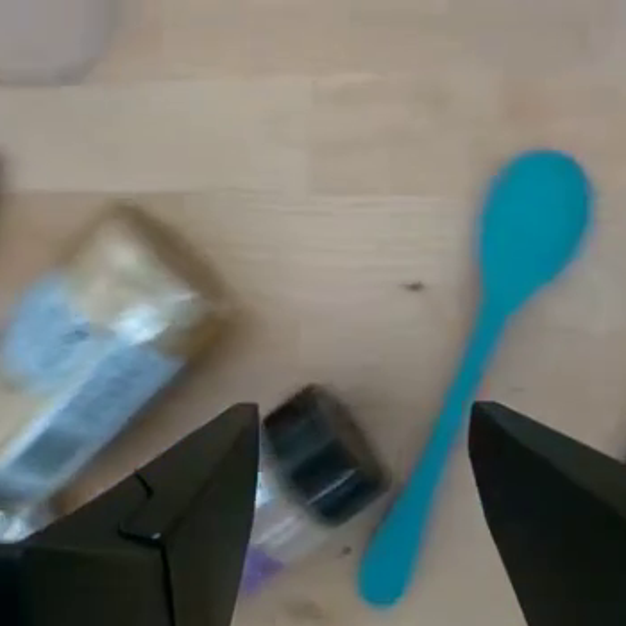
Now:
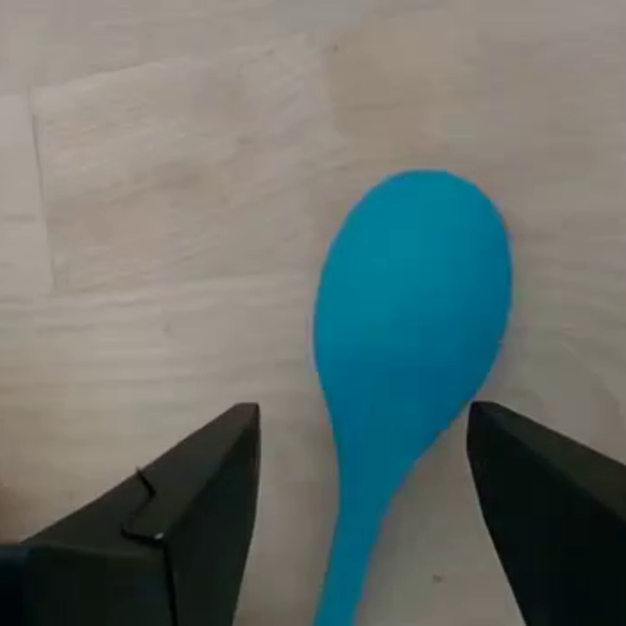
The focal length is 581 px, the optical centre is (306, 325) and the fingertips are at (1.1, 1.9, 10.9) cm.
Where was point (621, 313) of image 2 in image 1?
out of view
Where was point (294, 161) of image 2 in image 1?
[469, 135]
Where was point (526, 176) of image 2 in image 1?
[609, 160]
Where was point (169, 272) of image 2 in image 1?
[380, 188]
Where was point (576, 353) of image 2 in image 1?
[622, 261]
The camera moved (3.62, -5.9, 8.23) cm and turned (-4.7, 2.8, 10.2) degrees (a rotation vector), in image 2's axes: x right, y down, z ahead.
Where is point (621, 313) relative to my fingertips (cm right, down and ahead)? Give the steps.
Match in image 1: out of view, so can't triangulate
Depth ~ 10.8 cm
Right of the camera = (x - centre x) * depth / focal length = (621 - 306) * 10.8 / 581 = 5.9 cm
Down from the camera = (y - centre y) * depth / focal length = (313 - 325) * 10.8 / 581 = -0.2 cm
Offset = (right, down, depth) - fingertips = (5.9, -0.2, 10.8) - (1.1, 1.9, 10.9) = (4.8, -2.1, -0.1) cm
If I closed now, would that point be between the fingertips? no
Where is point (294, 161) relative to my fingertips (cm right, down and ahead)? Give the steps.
Match in image 1: (469, 135)
Lens distortion: small
Corrected for the turn = (469, 135) rotated by (4.7, -2.8, -10.2) degrees = (403, 59)
Shift in x = 403 - 294 = 109 px
Pixels from centre = 403 - 306 = 97 px
Depth = (focal length * move right - pixels from centre * move ahead) / shift = (581 * 3.62 - 97 * 8.23) / 109 = (2103.22 - 798.31) / 109 = 1304.91 / 109 = 12.0 cm
Right of the camera = (x - centre x) * depth / focal length = (294 - 306) * 12.0 / 581 = -0.2 cm
Down from the camera = (y - centre y) * depth / focal length = (161 - 325) * 12.0 / 581 = -3.4 cm
Offset = (right, down, depth) - fingertips = (-0.2, -3.4, 12.0) - (1.1, 1.9, 10.9) = (-1.3, -5.3, 1.1) cm
If I closed now, would that point be between the fingertips? no
